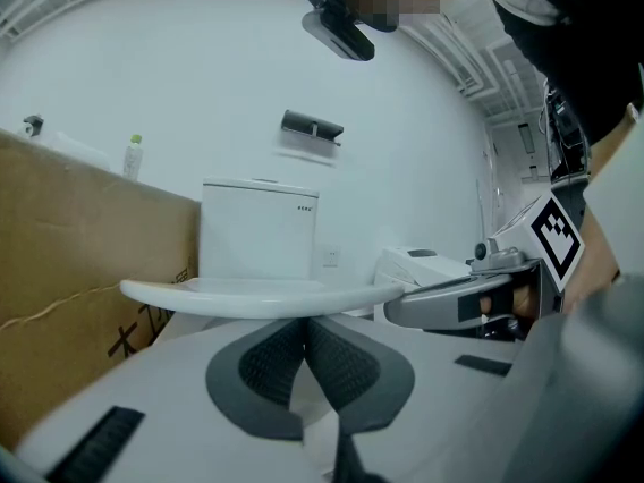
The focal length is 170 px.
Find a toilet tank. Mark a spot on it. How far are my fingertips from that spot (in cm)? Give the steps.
Where the fingertips would meet: pixel (311, 301), depth ≈ 11.0 cm
Toilet tank: pixel (259, 226), depth ≈ 48.4 cm
Forward = object depth − fingertip depth = 48.4 − 11.0 = 37.4 cm
Right of the fingertips ≈ -12.4 cm
Down from the fingertips ≈ -4.4 cm
Distance = √(forward² + right² + down²) = √(37.4² + (-12.4)² + (-4.4)²) = 39.6 cm
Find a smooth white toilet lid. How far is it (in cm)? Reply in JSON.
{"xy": [205, 296], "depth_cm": 8.8}
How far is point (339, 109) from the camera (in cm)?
82.8
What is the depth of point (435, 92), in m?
1.15
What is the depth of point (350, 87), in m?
0.85
